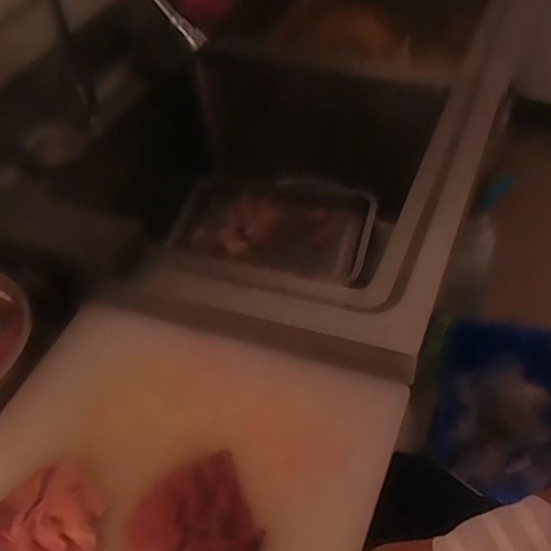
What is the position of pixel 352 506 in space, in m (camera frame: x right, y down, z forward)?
(0.073, 0.221, 0.548)

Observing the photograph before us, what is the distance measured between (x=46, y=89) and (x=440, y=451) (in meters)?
1.081

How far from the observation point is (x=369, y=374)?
2.024 feet

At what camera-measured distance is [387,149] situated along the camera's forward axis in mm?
1207

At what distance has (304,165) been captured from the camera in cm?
139.9

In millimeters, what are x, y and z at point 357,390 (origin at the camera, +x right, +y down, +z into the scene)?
(86, 120, 613)

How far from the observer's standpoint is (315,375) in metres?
0.632

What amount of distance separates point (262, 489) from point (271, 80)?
90.8 centimetres

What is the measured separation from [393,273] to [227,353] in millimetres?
198

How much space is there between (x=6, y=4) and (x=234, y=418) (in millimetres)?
592

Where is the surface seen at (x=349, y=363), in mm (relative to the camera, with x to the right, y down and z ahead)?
(78, 93, 621)

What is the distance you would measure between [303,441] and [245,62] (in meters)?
0.888

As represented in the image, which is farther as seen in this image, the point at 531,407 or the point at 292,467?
the point at 531,407

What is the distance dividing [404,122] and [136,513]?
825 mm

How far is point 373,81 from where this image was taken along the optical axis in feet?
3.455

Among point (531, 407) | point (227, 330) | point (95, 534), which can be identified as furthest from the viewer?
point (531, 407)

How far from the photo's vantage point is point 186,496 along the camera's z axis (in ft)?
1.787

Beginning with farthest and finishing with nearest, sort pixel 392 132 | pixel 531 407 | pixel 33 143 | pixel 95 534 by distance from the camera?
1. pixel 531 407
2. pixel 392 132
3. pixel 33 143
4. pixel 95 534

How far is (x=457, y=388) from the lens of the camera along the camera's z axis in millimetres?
1303

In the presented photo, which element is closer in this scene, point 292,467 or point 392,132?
point 292,467

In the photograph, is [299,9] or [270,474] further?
[299,9]

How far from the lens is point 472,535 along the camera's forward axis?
1.235 feet

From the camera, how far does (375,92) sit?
1077 millimetres
